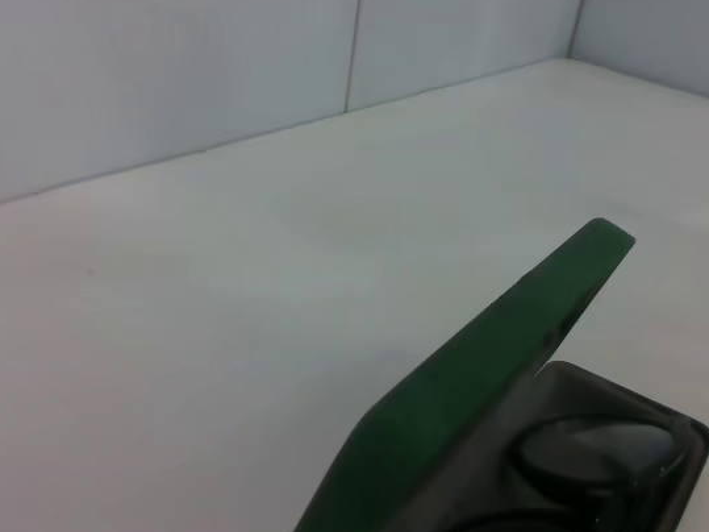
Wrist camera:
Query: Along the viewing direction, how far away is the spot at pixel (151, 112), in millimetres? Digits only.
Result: 440
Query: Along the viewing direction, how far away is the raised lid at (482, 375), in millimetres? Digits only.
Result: 188
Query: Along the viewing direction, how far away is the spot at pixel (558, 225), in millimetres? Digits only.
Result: 467
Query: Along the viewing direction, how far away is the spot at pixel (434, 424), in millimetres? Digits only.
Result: 171
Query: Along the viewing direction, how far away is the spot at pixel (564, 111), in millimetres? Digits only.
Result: 678
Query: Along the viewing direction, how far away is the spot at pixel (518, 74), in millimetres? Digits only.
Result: 761
